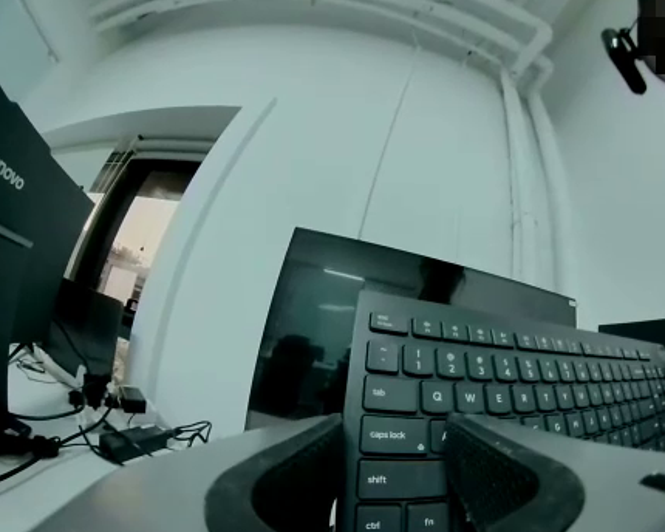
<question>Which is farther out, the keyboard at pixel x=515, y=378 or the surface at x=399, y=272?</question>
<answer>the surface at x=399, y=272</answer>
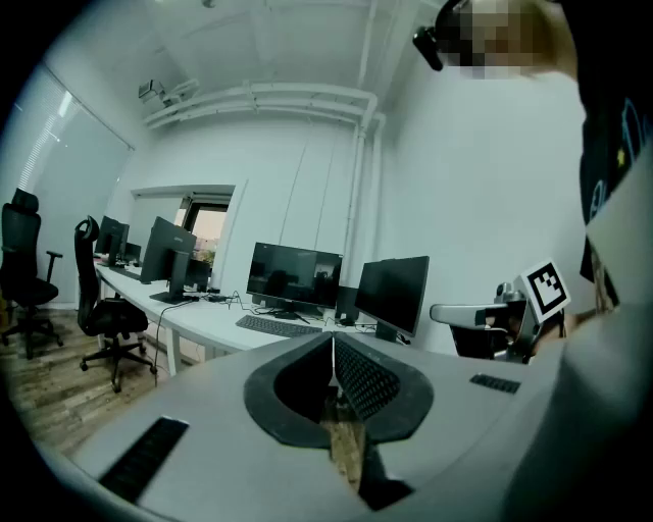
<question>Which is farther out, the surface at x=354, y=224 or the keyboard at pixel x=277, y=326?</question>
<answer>the surface at x=354, y=224</answer>
